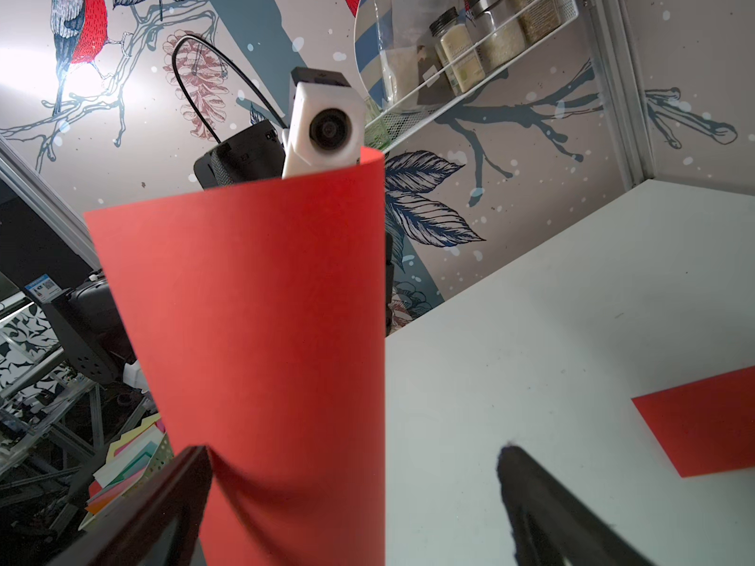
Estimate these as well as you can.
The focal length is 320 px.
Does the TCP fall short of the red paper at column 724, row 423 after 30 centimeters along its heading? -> No.
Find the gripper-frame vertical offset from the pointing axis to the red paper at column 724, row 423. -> Down 15.6 centimeters.
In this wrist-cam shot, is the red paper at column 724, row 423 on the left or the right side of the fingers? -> Right.
